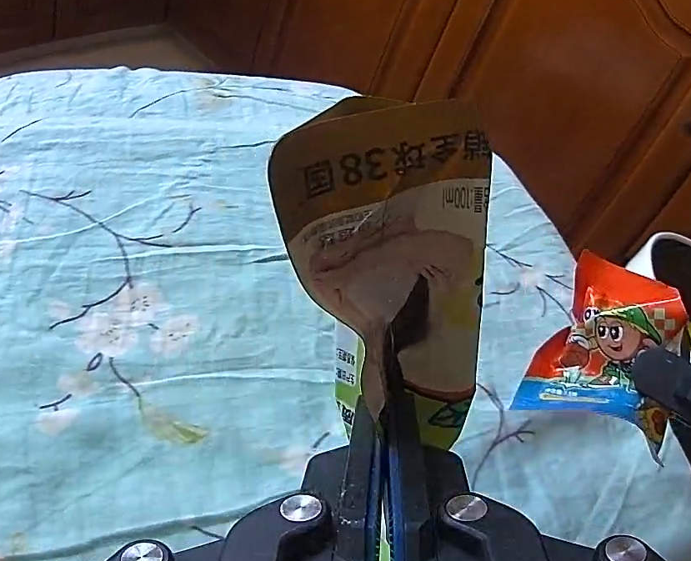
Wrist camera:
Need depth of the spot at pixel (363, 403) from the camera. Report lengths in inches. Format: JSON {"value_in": 4}
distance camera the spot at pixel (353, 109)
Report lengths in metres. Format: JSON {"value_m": 0.09}
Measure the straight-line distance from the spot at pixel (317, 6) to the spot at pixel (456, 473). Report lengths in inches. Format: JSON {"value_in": 42}
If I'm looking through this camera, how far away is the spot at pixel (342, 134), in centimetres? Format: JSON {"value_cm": 9}
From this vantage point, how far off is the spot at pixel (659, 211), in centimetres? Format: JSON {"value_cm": 65}
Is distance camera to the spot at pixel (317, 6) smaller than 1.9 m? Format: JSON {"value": true}
